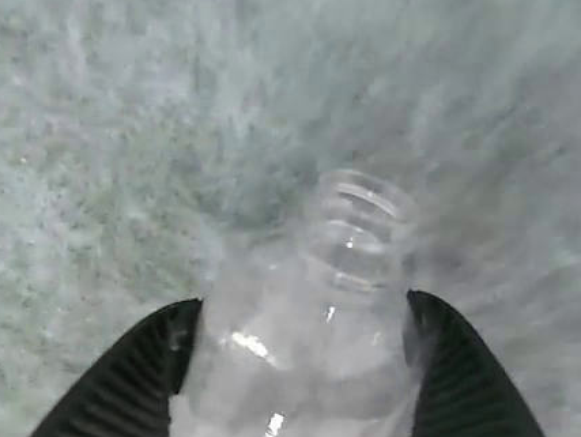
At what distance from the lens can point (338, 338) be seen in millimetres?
134

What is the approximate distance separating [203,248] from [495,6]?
0.079 metres

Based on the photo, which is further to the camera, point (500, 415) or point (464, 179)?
point (464, 179)

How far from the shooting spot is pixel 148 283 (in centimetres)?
14.5

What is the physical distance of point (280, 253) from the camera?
13.1 cm

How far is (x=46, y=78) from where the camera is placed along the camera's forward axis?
5.00 inches

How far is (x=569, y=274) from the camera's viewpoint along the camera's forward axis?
136 mm

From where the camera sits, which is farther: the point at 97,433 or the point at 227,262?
the point at 227,262

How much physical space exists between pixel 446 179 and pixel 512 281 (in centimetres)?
3.0

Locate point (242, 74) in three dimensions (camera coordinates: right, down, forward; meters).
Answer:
(-0.009, -0.029, 0.123)

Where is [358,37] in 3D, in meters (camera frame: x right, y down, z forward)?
(0.013, -0.035, 0.118)

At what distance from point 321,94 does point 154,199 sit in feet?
0.143

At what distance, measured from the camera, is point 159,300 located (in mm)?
147

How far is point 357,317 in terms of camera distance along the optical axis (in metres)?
0.132

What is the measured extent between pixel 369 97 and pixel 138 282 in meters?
0.068

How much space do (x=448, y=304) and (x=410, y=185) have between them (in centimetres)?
2.6

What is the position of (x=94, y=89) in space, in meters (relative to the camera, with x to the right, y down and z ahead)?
(-0.040, -0.026, 0.127)

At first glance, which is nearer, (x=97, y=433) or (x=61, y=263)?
(x=97, y=433)

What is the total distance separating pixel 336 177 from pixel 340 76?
21 millimetres

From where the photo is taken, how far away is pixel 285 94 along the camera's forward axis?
124mm

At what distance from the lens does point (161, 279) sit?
14.4 cm
